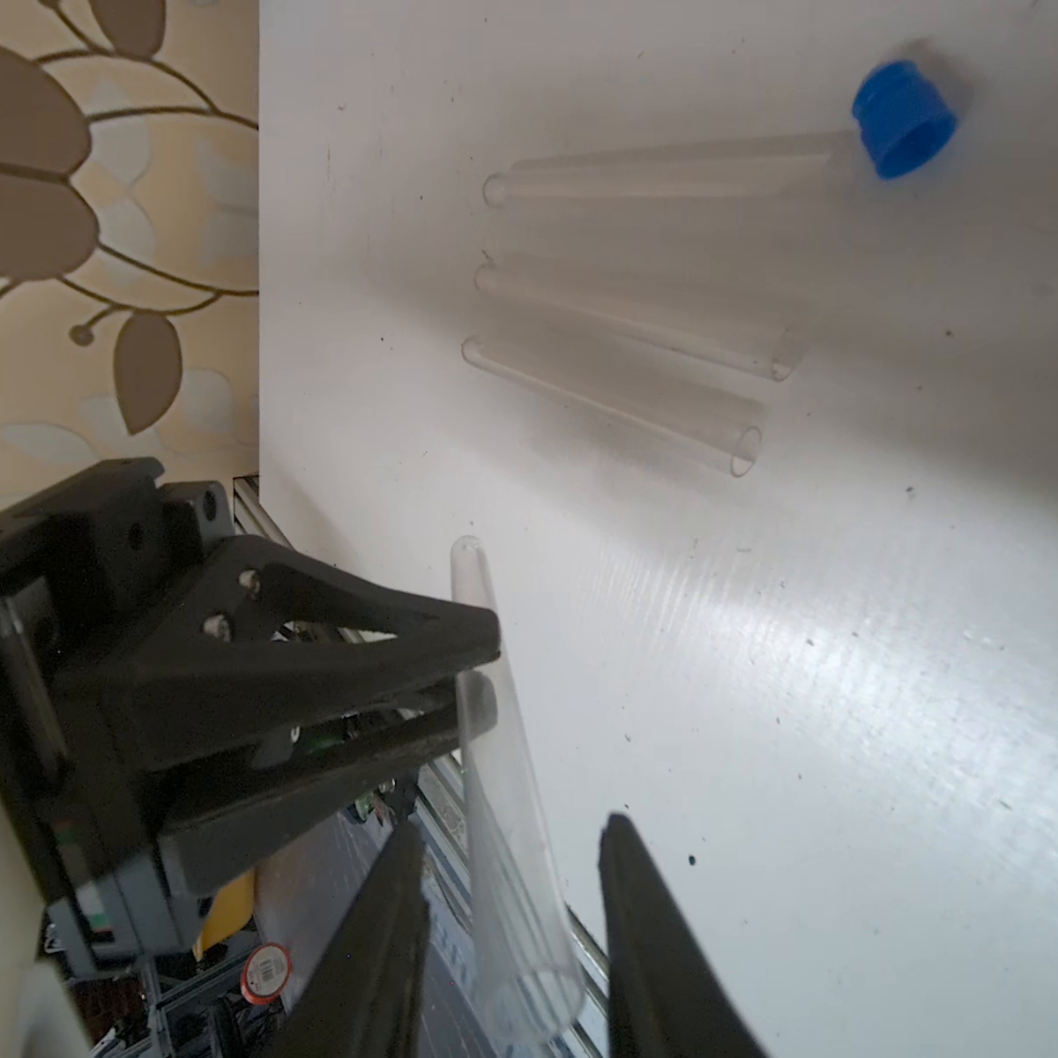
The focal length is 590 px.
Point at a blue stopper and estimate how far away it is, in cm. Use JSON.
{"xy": [904, 115], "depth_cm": 13.2}
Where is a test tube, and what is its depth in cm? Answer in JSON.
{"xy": [704, 420], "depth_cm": 19.0}
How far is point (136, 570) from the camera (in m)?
0.137
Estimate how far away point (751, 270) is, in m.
0.173
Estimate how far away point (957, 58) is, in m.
0.132
